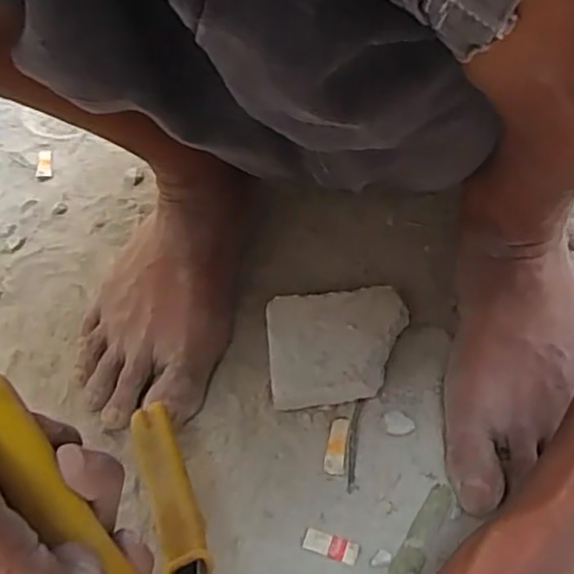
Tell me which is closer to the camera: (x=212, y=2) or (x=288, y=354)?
(x=212, y=2)

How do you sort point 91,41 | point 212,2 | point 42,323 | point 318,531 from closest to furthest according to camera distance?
point 212,2 < point 91,41 < point 318,531 < point 42,323

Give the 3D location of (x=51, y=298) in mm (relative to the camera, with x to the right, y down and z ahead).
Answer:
(-168, 10, 495)

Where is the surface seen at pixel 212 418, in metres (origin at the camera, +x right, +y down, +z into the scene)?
(-0.046, 0.084, 0.424)

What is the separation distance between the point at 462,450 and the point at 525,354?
67 millimetres

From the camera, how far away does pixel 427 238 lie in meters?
0.480

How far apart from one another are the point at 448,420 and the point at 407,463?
0.035 meters

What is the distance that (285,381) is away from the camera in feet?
1.321

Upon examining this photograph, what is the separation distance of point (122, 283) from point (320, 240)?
0.461 ft

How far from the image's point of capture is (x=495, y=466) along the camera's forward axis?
0.364 metres

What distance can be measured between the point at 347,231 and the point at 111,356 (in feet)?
0.613

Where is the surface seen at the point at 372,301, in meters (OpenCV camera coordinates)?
(0.056, 0.010, 0.428)

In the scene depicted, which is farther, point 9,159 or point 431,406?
point 9,159

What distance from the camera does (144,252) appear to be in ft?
1.504

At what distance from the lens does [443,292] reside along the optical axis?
45.2 cm

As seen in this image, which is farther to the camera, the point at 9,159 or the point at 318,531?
the point at 9,159

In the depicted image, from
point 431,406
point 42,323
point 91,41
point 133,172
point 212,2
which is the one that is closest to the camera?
point 212,2

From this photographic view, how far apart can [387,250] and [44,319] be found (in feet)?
0.813

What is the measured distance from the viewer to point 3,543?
0.179 metres

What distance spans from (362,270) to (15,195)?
29.2cm

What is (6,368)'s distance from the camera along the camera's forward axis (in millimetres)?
462

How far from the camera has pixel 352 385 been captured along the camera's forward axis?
398 mm

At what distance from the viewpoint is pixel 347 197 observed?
0.507 m
